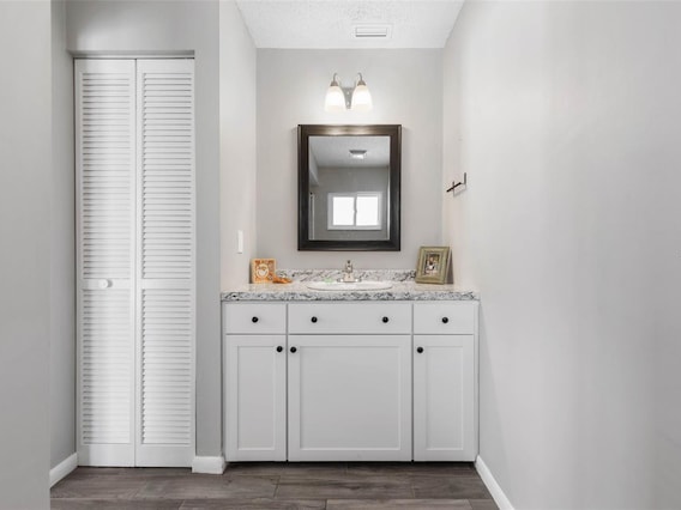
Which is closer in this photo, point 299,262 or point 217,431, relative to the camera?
point 217,431

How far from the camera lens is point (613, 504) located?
1129 mm

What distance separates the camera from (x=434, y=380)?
2.23m

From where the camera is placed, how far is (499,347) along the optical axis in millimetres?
1946

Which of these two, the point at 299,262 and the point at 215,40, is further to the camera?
the point at 299,262

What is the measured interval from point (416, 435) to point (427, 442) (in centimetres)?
6

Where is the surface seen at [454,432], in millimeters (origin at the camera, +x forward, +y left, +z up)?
(2225, -549, -853)

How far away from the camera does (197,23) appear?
2149 mm

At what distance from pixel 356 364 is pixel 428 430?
469 mm

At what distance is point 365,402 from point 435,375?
0.36 m

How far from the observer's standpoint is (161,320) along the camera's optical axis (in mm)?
2222

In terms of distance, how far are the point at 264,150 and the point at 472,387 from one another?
1.86 metres

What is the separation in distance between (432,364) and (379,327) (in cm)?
31

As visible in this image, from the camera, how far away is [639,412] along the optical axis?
3.35 feet

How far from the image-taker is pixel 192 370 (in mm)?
2215

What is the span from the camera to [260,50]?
2.92 meters

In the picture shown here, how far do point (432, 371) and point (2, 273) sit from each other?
189 centimetres

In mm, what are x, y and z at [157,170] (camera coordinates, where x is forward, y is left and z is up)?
(2212, 874, 404)

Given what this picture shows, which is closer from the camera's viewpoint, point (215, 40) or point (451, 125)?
point (215, 40)

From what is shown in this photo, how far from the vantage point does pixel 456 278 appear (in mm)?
2638

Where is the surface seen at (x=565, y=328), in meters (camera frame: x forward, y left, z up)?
(1.36, -0.66, -0.22)

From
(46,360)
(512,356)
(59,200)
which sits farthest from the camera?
(59,200)

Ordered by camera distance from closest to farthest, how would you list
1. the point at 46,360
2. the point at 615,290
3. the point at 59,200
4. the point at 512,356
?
the point at 46,360
the point at 615,290
the point at 512,356
the point at 59,200
